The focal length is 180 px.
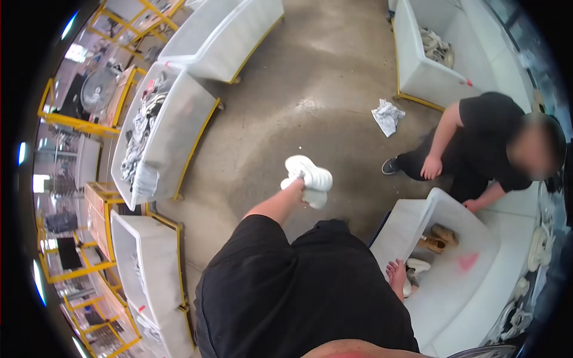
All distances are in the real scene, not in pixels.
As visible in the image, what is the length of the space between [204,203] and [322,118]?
4.910 feet

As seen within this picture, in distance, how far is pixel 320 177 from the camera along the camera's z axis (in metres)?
0.760

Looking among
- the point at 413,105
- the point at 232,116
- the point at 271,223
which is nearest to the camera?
the point at 271,223

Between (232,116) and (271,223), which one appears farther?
(232,116)

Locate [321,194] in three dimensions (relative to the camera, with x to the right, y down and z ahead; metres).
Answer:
(0.094, 0.043, 0.820)

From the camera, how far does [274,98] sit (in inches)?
68.01

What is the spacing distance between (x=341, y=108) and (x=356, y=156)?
49.4 cm

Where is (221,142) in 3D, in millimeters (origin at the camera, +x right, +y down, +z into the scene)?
(-824, -444, 1758)

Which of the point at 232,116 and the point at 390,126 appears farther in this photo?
the point at 232,116

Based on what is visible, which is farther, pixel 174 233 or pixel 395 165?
pixel 174 233

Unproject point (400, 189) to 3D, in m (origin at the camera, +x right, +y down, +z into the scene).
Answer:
(0.881, 0.038, 1.440)

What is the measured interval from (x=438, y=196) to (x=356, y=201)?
85.7 cm

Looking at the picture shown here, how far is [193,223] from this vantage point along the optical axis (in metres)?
1.841

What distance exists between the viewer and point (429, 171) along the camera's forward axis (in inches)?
32.91

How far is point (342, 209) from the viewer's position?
1.572 m

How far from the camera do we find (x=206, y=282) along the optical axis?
192 mm

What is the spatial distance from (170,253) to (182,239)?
0.261m

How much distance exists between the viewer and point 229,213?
1.738 m

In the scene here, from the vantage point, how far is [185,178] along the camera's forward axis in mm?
1820

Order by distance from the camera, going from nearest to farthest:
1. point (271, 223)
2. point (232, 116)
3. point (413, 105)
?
1. point (271, 223)
2. point (413, 105)
3. point (232, 116)

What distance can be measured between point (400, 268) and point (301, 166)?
0.606 m

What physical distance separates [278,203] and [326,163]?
3.452 ft

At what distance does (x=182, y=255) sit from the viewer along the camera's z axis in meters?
1.873
